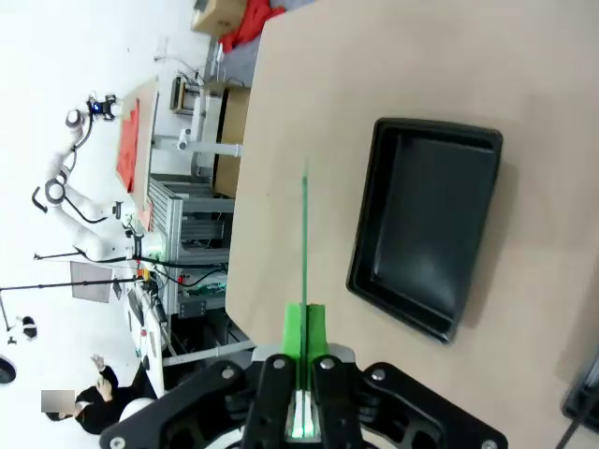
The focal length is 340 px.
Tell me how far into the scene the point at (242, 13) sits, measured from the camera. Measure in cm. Roughly 215.3 cm
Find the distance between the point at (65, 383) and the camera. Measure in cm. Roughly 269.4 cm
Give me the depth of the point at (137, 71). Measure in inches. Roughly 97.1 in
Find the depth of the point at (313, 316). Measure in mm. Roughly 134 mm
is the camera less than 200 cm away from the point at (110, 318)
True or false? False
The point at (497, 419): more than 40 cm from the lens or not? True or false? False
